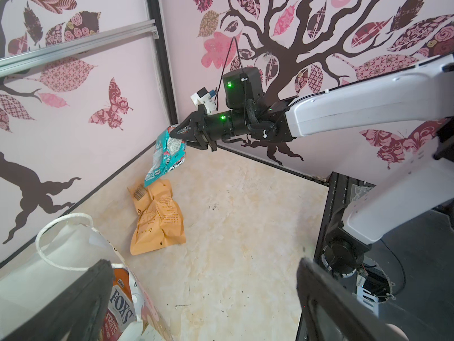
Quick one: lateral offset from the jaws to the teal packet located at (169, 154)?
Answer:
left by 7.3 cm
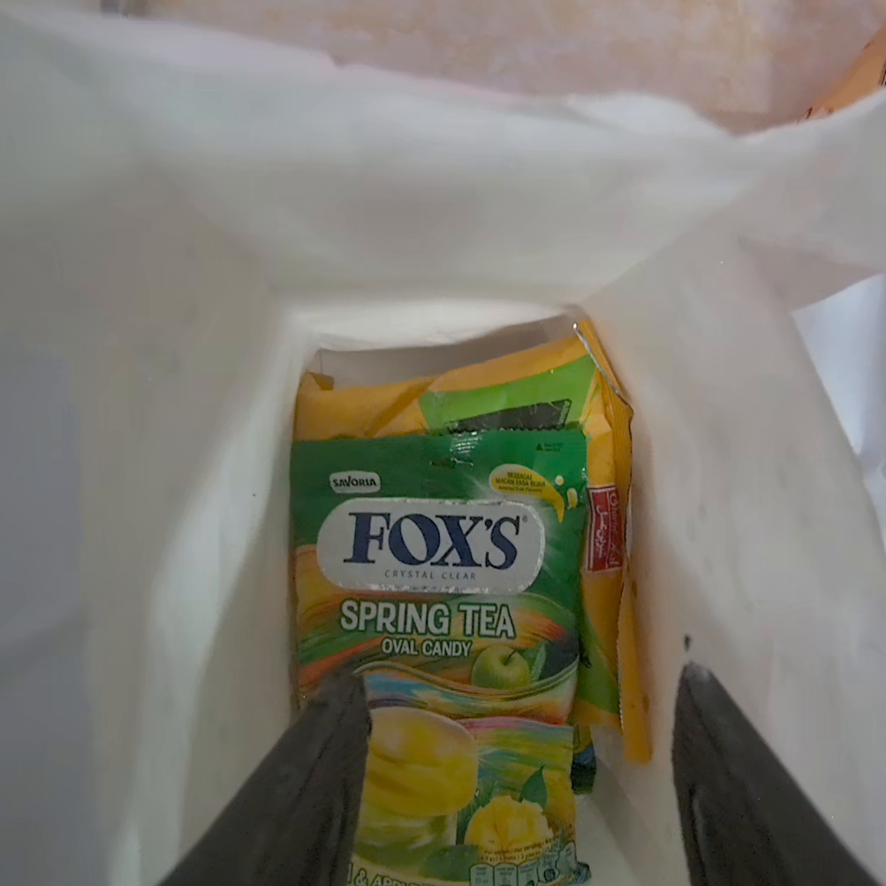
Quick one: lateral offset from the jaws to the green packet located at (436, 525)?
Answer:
left by 3.0 cm
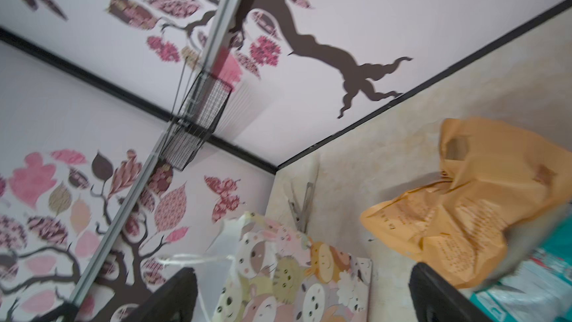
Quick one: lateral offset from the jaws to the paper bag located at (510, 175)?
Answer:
right by 24.0 cm
